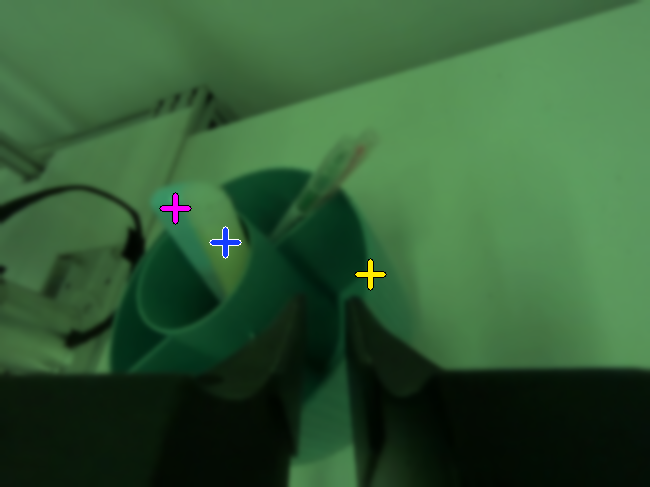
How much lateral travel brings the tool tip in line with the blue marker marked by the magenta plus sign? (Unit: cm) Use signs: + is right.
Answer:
-6.3
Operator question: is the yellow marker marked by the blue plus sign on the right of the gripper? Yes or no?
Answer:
no
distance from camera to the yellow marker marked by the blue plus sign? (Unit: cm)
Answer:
17.4
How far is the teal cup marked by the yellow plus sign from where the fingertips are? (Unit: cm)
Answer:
2.5
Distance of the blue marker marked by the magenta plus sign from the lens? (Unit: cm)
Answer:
16.6
